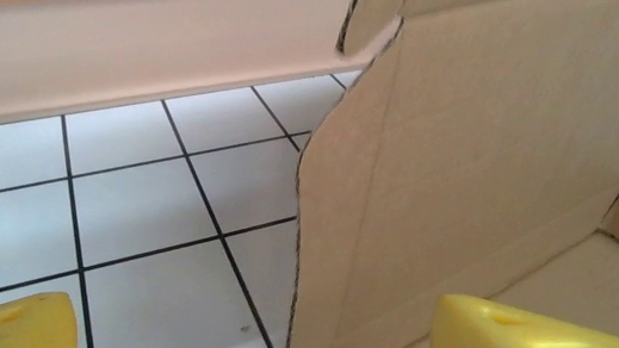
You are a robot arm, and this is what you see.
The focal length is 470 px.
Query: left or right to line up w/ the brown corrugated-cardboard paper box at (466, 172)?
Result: right
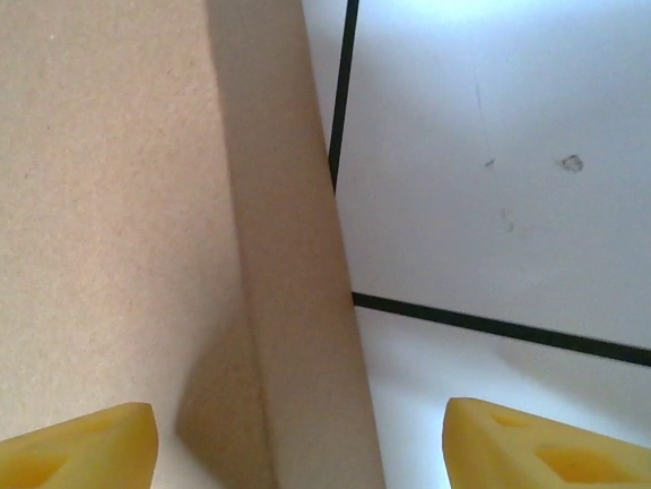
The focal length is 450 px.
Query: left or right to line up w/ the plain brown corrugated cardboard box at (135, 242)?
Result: left
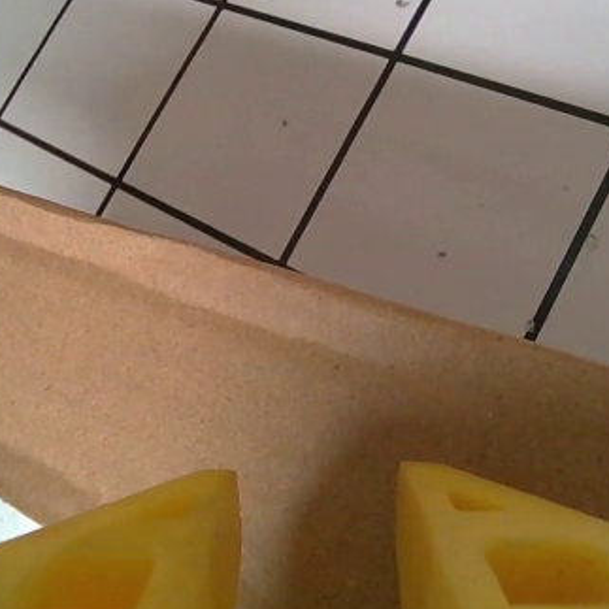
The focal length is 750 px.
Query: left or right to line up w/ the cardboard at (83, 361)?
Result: left
